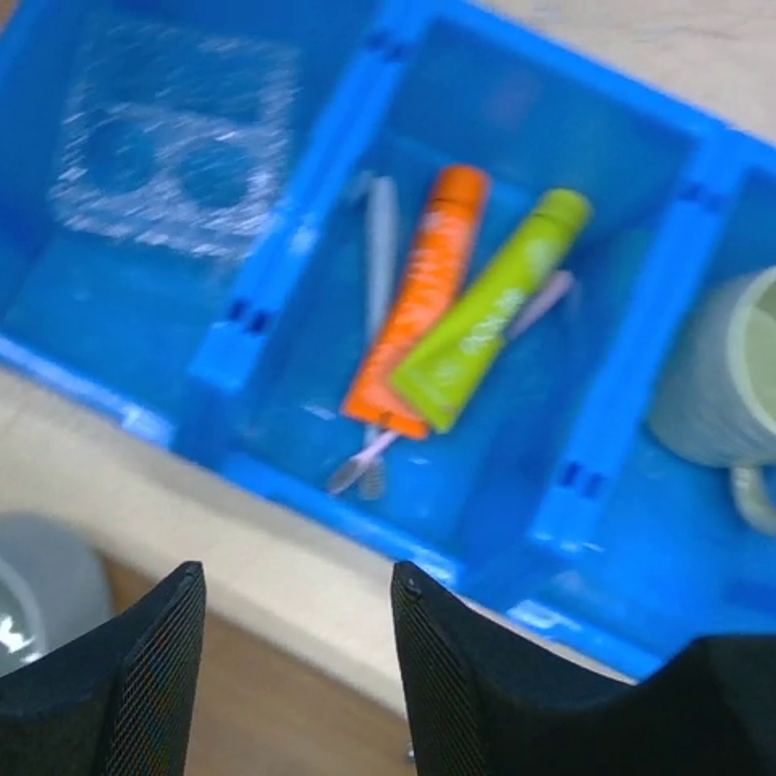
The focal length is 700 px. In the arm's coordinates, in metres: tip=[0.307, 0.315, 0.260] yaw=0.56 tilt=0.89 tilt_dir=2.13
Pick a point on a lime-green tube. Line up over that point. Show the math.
Lime-green tube: at (437, 375)
Spot straight below the gripper: (297, 530)
Gap right in the image ≈ 0.073 m
Gap up in the image ≈ 0.081 m
Image right, in the arm's axes = (cos(yaw), sin(yaw)) = (cos(0.56), sin(0.56)) = (0.847, 0.531)
Image up, in the arm's axes = (-sin(yaw), cos(yaw)) = (-0.531, 0.847)
Move = gap right × image right + gap up × image up = 0.073 × (0.847, 0.531) + 0.081 × (-0.531, 0.847) = (0.019, 0.107) m
New position = tip + move = (0.307, 0.315) + (0.019, 0.107) = (0.326, 0.422) m
Distance to move = √(0.019² + 0.107²) = 0.109 m
Lined up already (within 0.02 m)? 0.109 ≥ 0.02, so no
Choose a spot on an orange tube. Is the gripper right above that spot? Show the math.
Orange tube: at (447, 230)
Spot straight below the gripper: (297, 530)
Gap right in the image ≈ 0.081 m
Gap up in the image ≈ 0.161 m
Image right, in the arm's axes = (cos(yaw), sin(yaw)) = (cos(0.56), sin(0.56)) = (0.847, 0.531)
Image up, in the arm's axes = (-sin(yaw), cos(yaw)) = (-0.531, 0.847)
Move = gap right × image right + gap up × image up = 0.081 × (0.847, 0.531) + 0.161 × (-0.531, 0.847) = (-0.017, 0.179) m
New position = tip + move = (0.307, 0.315) + (-0.017, 0.179) = (0.290, 0.494) m
Distance to move = √((-0.017)² + 0.179²) = 0.180 m
Lined up (within 0.02 m)? 0.180 ≥ 0.02, so no
